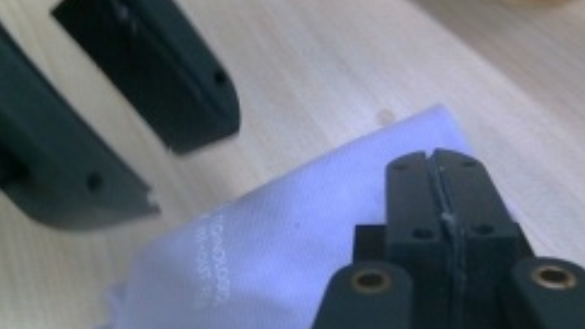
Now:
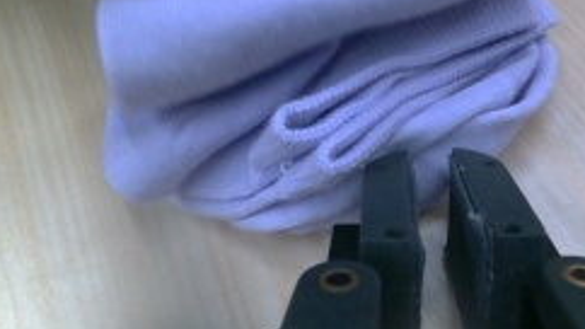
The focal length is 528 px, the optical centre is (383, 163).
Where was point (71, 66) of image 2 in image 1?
[49, 245]
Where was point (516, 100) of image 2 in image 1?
moved
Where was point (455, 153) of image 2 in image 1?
on the gripper
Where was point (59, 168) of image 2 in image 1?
out of view
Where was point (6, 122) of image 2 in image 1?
out of view
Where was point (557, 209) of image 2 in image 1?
out of view
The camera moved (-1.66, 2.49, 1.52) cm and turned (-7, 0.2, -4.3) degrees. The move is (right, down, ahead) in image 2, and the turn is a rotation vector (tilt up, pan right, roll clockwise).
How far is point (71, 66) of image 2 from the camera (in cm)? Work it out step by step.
In image 1: (49, 245)
Lens distortion: small
With the camera's turn undone = (49, 245) rotated by (7, -0.2, 4.3) degrees = (47, 155)
Parallax in y = 155 − 66 = 89 px
Pixels from centre = 155 − 163 = -8 px
Depth = (focal length × move down − pixels from centre × move ahead) / parallax = (528 × 2.49 − (-8) × 1.52) / 89 = (1314.72 − (-12.16)) / 89 = 1326.88 / 89 = 14.9 cm
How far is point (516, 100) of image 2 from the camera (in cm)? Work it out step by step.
In image 1: it moved, so can't triangulate
Depth ≈ 11.2 cm
